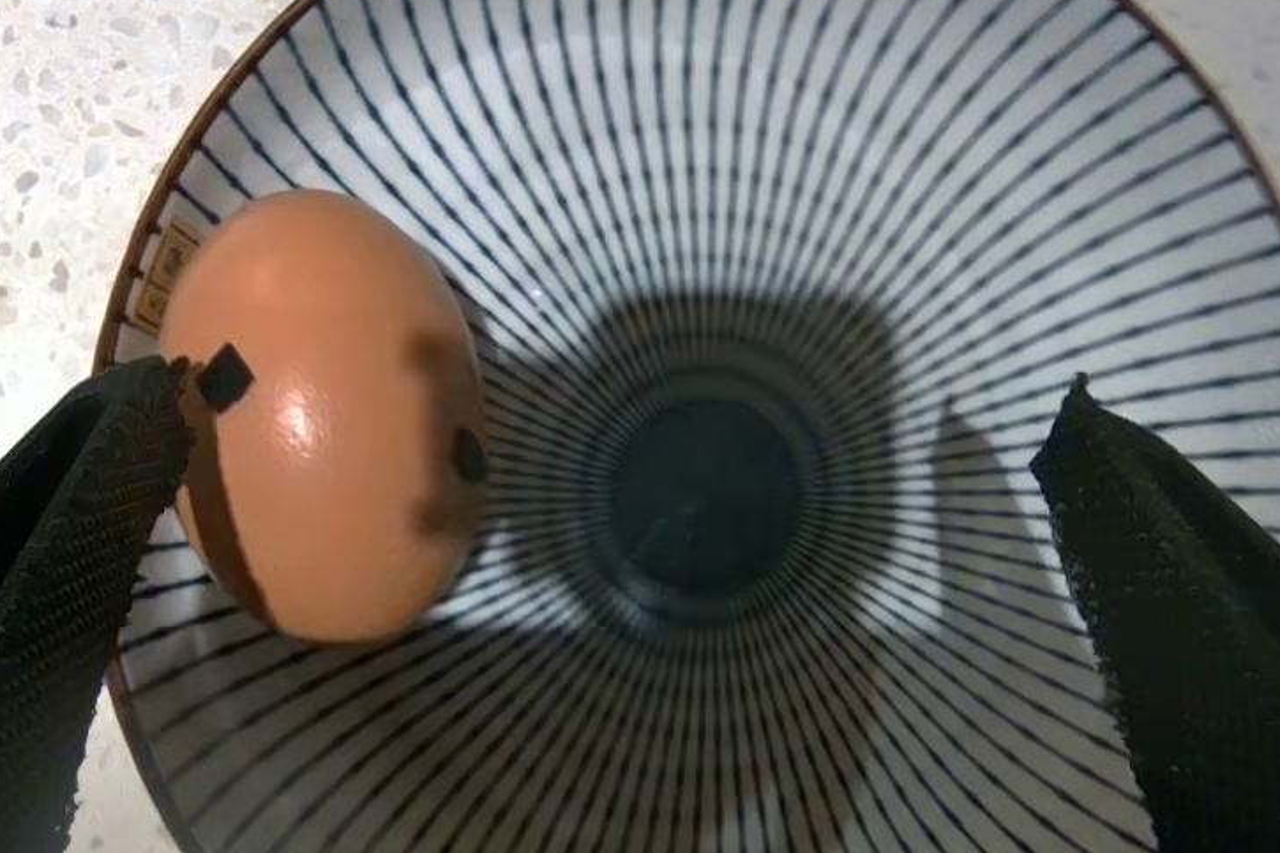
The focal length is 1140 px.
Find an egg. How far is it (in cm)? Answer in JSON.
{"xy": [323, 410], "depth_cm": 13.1}
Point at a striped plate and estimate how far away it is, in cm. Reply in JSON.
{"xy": [712, 48], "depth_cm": 16.5}
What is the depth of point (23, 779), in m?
0.09
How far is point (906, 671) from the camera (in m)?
0.18
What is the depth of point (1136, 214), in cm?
17.2
